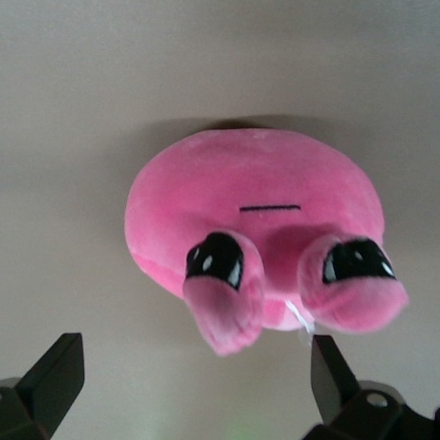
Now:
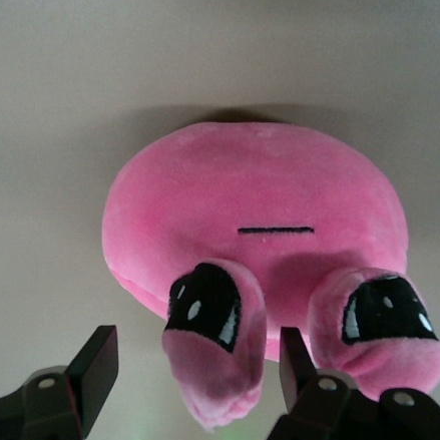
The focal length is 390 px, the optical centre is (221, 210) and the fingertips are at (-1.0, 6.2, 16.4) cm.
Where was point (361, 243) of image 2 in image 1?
[339, 217]
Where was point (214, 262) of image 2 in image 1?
[222, 231]
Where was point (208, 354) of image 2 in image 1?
[220, 290]
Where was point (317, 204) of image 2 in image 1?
[302, 188]
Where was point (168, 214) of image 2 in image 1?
[183, 200]
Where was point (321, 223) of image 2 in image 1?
[306, 201]
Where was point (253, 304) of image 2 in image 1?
[253, 259]
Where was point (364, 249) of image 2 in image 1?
[342, 222]
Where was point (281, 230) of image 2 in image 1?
[274, 207]
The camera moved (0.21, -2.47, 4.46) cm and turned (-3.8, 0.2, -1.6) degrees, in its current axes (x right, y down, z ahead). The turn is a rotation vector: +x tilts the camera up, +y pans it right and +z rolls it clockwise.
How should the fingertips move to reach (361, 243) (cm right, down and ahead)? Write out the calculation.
Same point in image 1: (339, 217)
Lens distortion: small
Without the rotation = (339, 217) rotated by (3.8, -0.2, 1.6) degrees = (338, 194)
Shift in y = 194 − 243 = -49 px
Pixels from centre = 194 − 210 = -16 px
Depth = (focal length × move down − pixels from centre × move ahead) ÷ shift = (390 × (-2.47) − (-16) × 4.46) ÷ (-49) = (-963.3 − (-71.36)) ÷ (-49) = -891.94 ÷ (-49) = 18.2 cm
Right of the camera = (x − centre x) × depth ÷ focal length = (361 − 221) × 18.2 ÷ 390 = 6.5 cm
Down from the camera = (y − centre y) × depth ÷ focal length = (243 − 210) × 18.2 ÷ 390 = 1.5 cm
From the fingertips = (right, down, depth) − fingertips = (6.5, 1.5, 18.2) − (-1.0, 6.2, 16.4) = (7.5, -4.7, 1.8) cm
Between the fingers? no
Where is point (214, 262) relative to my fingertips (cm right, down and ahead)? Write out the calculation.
Same point in image 1: (222, 231)
Lens distortion: small
Without the rotation = (222, 231) rotated by (3.8, -0.2, 1.6) degrees = (220, 205)
Shift in y = 205 − 262 = -57 px
Pixels from centre = 205 − 210 = -5 px
Depth = (focal length × move down − pixels from centre × move ahead) ÷ shift = (390 × (-2.47) − (-5) × 4.46) ÷ (-57) = (-963.3 − (-22.3)) ÷ (-57) = -941 ÷ (-57) = 16.5 cm
Right of the camera = (x − centre x) × depth ÷ focal length = (214 − 221) × 16.5 ÷ 390 = -0.3 cm
Down from the camera = (y − centre y) × depth ÷ focal length = (262 − 210) × 16.5 ÷ 390 = 2.2 cm
From the fingertips = (right, down, depth) − fingertips = (-0.3, 2.2, 16.5) − (-1.0, 6.2, 16.4) = (0.7, -4.0, 0.1) cm
Between the fingers? no
